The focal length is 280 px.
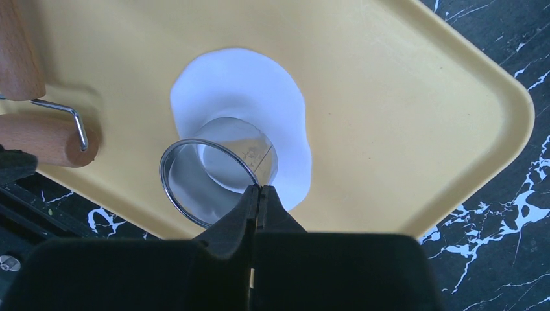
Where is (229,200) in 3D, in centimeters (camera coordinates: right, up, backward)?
(-2.8, -2.6, -17.1)

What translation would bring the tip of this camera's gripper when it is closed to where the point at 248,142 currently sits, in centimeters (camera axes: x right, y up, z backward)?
(-0.7, 2.6, -0.8)

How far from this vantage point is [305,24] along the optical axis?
0.154 meters

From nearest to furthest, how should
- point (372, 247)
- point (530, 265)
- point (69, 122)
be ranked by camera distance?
point (372, 247) → point (69, 122) → point (530, 265)

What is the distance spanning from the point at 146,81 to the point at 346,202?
155 mm

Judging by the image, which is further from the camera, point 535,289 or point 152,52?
point 535,289

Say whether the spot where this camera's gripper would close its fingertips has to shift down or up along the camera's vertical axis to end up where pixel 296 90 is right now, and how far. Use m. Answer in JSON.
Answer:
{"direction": "up", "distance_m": 0.058}

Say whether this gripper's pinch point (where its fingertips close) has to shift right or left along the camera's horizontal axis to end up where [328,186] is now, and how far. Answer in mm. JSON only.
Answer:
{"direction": "right", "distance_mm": 45}

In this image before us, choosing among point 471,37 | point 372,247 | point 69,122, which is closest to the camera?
point 372,247

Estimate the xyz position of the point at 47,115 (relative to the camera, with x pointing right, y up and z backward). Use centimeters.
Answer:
(-15.6, 2.9, -19.1)

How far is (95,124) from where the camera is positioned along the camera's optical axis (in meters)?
0.192

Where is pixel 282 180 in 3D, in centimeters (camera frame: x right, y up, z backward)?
(0.5, -1.5, -19.3)

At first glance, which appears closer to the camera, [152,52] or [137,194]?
[152,52]

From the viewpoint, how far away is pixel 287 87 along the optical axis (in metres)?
0.168

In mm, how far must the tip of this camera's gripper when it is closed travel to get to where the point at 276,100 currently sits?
58

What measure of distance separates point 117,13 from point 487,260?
0.305 m

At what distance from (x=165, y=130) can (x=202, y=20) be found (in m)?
0.075

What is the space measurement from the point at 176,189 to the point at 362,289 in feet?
0.476

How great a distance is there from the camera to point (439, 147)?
0.578ft

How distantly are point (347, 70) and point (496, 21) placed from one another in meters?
0.079

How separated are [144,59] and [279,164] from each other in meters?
0.106

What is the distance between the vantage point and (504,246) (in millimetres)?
205

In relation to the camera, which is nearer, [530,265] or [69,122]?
[69,122]

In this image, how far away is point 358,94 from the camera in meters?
0.167

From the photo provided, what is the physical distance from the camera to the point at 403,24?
14.9 centimetres

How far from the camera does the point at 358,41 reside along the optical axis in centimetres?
15.5

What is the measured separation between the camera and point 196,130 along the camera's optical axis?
0.183 metres
